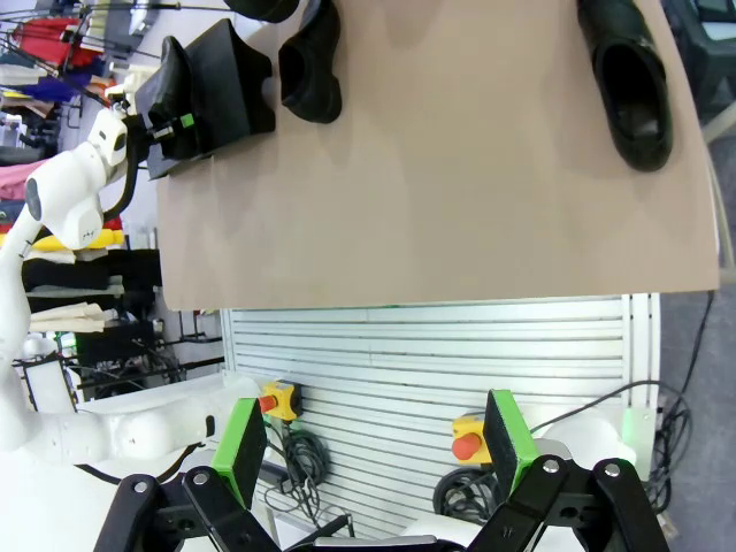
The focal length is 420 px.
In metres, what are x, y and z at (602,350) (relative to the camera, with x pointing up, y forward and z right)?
(-0.099, 0.558, 0.352)

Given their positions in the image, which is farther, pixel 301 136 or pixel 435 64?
pixel 301 136

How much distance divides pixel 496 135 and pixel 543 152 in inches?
2.67

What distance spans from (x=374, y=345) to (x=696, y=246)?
0.598 meters

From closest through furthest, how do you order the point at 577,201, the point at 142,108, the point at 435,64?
the point at 577,201 → the point at 435,64 → the point at 142,108

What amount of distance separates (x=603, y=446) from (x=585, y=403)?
7.7cm

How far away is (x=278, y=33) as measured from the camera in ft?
2.359

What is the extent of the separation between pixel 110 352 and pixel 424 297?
9.496 ft

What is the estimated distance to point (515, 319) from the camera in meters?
0.642

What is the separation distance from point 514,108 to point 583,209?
15.6 centimetres

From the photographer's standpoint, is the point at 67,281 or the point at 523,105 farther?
the point at 67,281

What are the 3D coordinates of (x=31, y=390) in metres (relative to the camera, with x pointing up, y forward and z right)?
(-0.284, 0.831, -0.901)

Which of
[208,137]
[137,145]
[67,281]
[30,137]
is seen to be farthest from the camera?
[30,137]

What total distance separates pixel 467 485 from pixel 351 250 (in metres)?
0.472

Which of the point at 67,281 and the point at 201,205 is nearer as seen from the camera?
the point at 201,205

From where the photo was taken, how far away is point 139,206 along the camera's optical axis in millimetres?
3183

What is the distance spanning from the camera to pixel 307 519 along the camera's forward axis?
99.2 centimetres

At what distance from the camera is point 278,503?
1.037 meters

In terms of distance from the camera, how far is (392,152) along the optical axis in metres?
0.595

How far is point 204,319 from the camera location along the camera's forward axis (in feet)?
8.611

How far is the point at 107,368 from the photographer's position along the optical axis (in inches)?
116.72

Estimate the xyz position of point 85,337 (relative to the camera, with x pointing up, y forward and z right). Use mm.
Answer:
(-375, 2463, -1993)

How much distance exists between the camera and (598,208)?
432 mm
